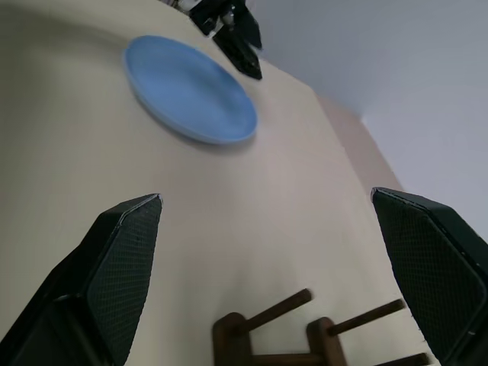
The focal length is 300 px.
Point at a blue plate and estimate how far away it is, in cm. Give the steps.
Position in the image: (181, 85)
Endpoints: (125, 52), (253, 132)
Size in pixels = √((253 - 125)² + (132 - 52)²) = 151 px
True size ≈ 18.3 cm
Depth = focal length × true size / size in pixels = 300 × 18.3 / 151 = 36.4 cm
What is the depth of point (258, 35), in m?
0.374
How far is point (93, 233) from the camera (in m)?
0.068
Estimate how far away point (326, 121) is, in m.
0.663
